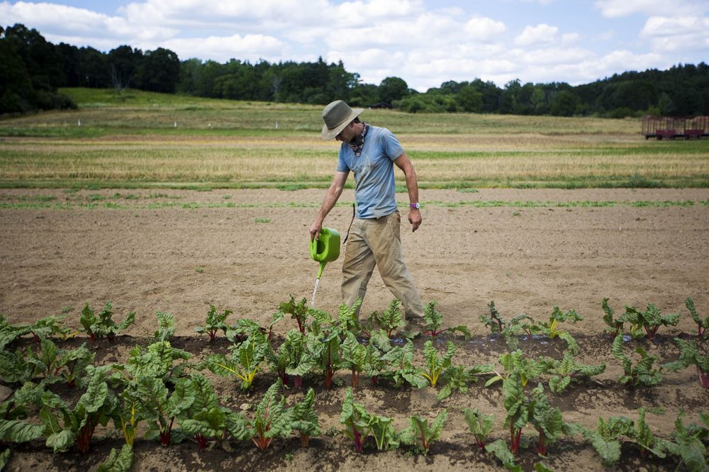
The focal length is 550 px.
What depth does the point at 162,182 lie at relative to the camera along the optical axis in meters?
18.2

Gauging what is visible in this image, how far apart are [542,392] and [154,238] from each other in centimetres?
773

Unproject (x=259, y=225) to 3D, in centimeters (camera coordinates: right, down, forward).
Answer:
(-188, -20, 1078)

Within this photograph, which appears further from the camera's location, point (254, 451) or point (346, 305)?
point (346, 305)

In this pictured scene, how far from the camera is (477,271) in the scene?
7.76 meters

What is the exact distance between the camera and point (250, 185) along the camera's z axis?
17188mm

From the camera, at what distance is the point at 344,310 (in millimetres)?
5082

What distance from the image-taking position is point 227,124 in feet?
178

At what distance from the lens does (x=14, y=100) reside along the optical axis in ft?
195

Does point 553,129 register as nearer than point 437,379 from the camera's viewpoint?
No

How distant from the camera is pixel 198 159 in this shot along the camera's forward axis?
82.2 feet

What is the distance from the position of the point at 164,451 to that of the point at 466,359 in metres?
2.66

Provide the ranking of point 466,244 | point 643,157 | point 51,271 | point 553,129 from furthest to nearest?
point 553,129
point 643,157
point 466,244
point 51,271

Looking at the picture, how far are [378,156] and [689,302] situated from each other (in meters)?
3.18

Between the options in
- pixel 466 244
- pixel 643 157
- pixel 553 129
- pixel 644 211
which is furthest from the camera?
pixel 553 129

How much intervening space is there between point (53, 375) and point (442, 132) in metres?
49.2

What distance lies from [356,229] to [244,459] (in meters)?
2.51

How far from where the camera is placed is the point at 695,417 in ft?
13.6

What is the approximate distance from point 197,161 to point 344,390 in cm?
2108

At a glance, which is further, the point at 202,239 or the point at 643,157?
the point at 643,157

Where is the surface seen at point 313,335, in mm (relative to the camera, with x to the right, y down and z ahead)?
(-357, 857, 4715)

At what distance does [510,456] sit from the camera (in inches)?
137

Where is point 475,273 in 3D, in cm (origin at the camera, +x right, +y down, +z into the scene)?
(170, 52, 770)
